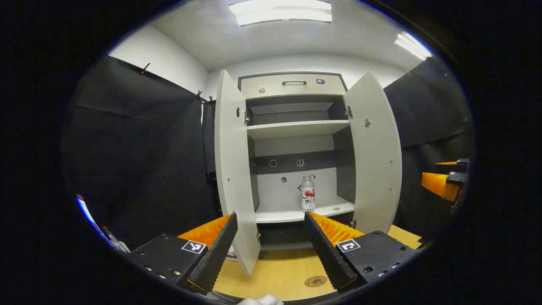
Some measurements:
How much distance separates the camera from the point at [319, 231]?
9.7cm
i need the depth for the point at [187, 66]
115.0cm
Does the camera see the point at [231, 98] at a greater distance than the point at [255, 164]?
no
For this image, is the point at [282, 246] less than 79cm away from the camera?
yes
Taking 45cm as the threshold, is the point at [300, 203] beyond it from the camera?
yes
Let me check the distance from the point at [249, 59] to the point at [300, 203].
226.3cm
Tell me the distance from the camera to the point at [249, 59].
161.9cm
